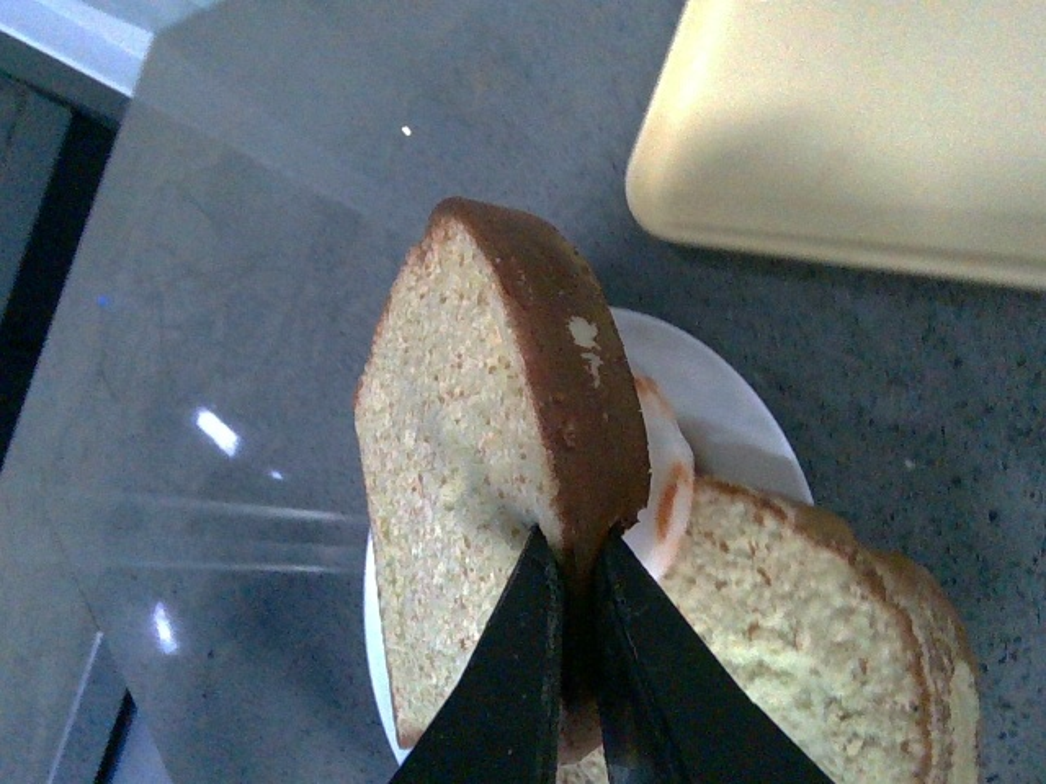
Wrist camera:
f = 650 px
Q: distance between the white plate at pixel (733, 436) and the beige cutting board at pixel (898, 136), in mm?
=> 105 millimetres.
